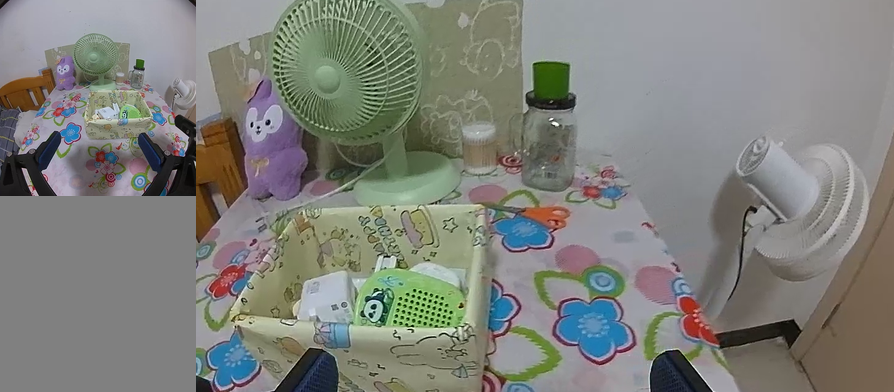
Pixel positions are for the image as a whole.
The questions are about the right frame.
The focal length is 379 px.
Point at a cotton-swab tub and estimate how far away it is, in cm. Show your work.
Location: (479, 148)
Endpoints: (478, 122), (480, 174)
Apparent span = sqrt((480 - 478)**2 + (174 - 122)**2) = 52 px
Actual span ~ 8.5 cm
Distance = focal length * actual span / apparent span = 379 * 8.5 / 52 = 62.0 cm
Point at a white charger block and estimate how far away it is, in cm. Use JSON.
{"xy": [328, 298], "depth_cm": 28.4}
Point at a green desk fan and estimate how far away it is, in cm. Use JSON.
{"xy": [354, 84], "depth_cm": 38.3}
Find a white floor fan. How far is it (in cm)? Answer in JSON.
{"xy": [796, 206], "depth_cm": 52.3}
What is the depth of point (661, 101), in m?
0.617
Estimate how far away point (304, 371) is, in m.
0.090
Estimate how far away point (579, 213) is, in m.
0.511
